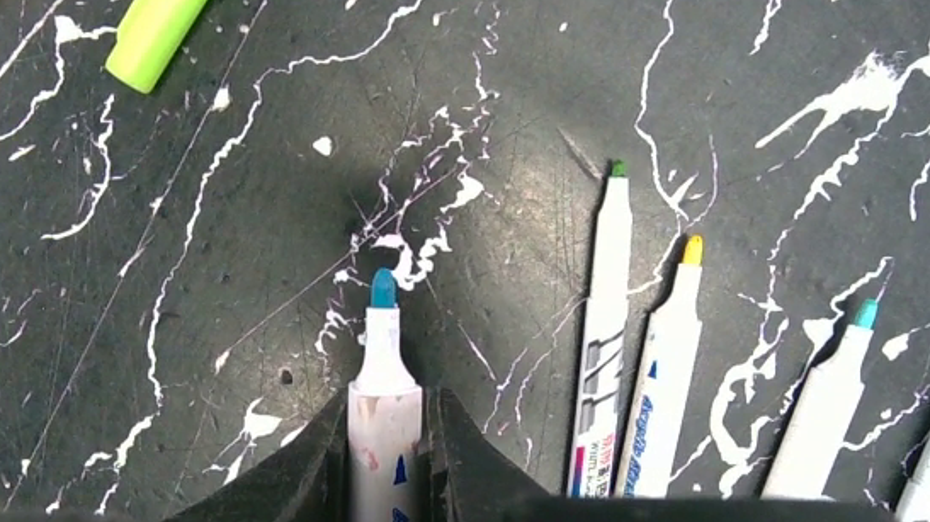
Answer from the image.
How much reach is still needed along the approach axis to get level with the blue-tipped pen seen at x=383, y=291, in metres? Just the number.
0.012
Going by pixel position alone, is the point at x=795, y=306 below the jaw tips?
No.
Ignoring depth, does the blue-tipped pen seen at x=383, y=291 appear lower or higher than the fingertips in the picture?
Higher.
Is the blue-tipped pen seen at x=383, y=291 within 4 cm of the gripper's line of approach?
Yes.
